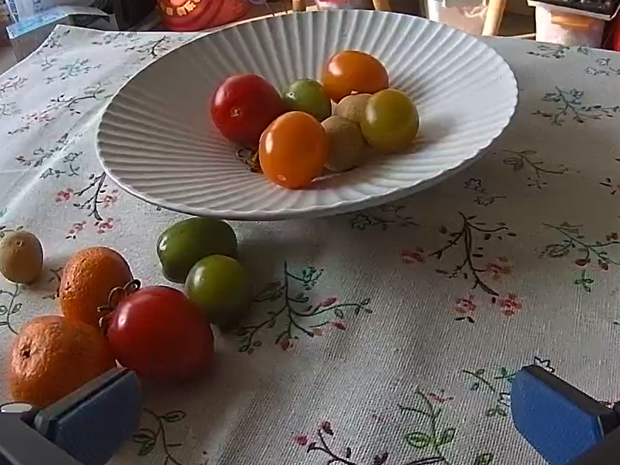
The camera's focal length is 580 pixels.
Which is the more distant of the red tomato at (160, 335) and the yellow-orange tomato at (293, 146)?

The yellow-orange tomato is the more distant one.

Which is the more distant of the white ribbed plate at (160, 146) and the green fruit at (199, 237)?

The white ribbed plate is the more distant one.

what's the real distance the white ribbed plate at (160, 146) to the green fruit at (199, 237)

Roughly 0.070 metres.

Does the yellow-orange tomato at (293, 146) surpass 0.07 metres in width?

Nope.

